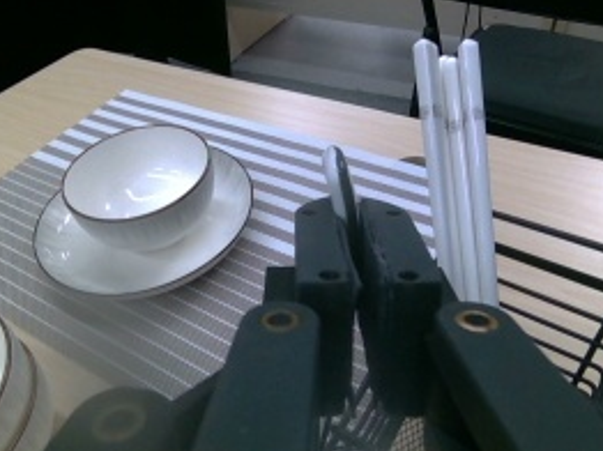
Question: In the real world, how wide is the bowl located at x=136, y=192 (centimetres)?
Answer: around 11.4 cm

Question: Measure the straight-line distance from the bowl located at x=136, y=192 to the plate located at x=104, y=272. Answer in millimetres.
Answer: around 69 mm

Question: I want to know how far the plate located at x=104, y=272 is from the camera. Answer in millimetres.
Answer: around 396 mm

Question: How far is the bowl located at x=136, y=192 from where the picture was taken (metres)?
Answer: around 0.395 m

